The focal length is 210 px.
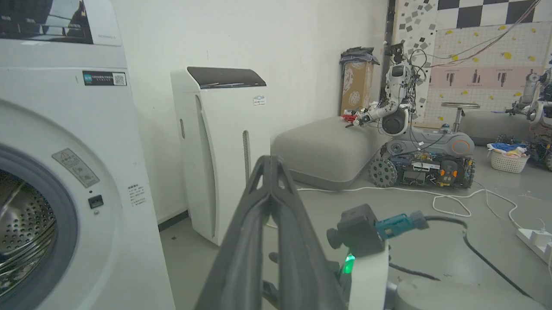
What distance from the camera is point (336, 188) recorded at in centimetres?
126.3

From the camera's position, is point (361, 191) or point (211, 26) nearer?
point (211, 26)

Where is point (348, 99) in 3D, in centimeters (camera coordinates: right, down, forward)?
(77.2, -58.8, 223.4)

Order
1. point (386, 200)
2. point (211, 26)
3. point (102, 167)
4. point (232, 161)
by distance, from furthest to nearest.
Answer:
point (386, 200) → point (211, 26) → point (232, 161) → point (102, 167)

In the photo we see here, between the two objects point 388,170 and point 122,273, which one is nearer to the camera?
point 122,273

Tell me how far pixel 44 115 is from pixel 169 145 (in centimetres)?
66.6

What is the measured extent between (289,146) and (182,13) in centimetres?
87.7

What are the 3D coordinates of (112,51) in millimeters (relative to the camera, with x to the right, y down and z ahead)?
(-280, -178, 342)

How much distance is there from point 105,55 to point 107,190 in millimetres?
247

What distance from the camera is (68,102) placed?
31.5cm

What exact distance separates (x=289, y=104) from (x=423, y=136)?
3.012ft

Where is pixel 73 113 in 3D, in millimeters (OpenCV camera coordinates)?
(-327, -67, 323)

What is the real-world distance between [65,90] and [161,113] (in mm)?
618

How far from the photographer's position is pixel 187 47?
93.7cm

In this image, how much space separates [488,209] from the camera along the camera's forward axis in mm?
1087

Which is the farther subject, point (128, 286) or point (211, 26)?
point (211, 26)

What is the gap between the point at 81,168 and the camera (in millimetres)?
357

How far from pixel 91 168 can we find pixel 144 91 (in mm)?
582

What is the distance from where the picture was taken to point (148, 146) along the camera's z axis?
34.86 inches

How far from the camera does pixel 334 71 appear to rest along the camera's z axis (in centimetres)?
198.2

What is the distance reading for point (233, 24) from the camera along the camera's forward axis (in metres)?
1.09

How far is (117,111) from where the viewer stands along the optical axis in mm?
366

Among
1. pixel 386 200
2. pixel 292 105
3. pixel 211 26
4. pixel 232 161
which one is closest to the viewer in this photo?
pixel 232 161
